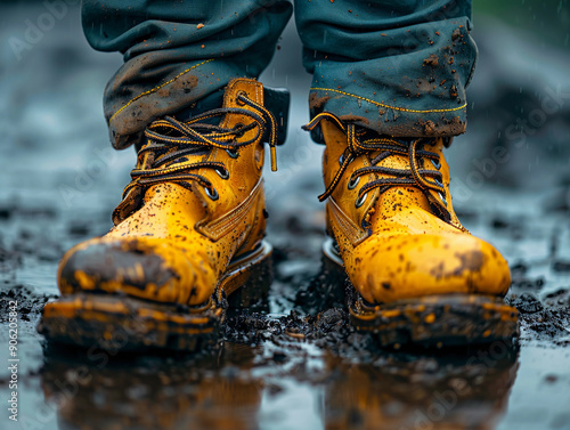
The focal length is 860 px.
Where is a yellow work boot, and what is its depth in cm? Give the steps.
Position in the image: (176, 236)
Edges: (91, 343), (262, 88)
Size in pixels = sqrt((262 - 91)^2 + (343 - 88)^2) = 307 px
True size ≈ 21.5 cm
Distance = focal length * true size / size in pixels = 860 * 21.5 / 307 = 60.2 cm
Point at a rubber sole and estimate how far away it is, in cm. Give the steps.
Position in the image: (156, 317)
Edges: (45, 335), (268, 287)
Size in pixels = sqrt((268 - 45)^2 + (335 - 287)^2) = 228 px
True size ≈ 13.9 cm
Distance = focal length * true size / size in pixels = 860 * 13.9 / 228 = 52.4 cm
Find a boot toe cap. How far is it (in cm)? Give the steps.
Position in the image: (428, 267)
Edges: (349, 269), (507, 266)
Size in pixels = sqrt((507 - 349)^2 + (269 - 266)^2) = 158 px
True size ≈ 10.0 cm
Distance = focal length * true size / size in pixels = 860 * 10.0 / 158 = 54.4 cm
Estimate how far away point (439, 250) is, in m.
0.545
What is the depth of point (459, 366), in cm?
53.1
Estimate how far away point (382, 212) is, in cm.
62.5
